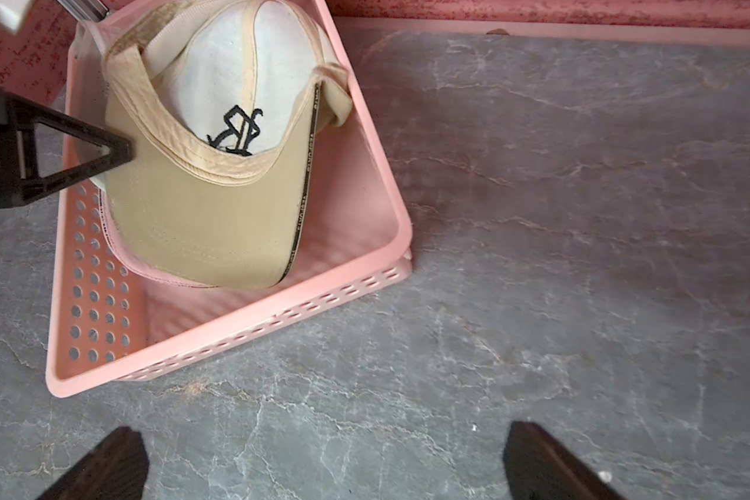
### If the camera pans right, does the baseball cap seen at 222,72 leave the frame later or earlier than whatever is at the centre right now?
Earlier.

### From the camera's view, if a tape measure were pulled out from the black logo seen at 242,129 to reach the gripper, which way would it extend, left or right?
Right.

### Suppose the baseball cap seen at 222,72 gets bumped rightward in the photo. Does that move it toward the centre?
Yes.

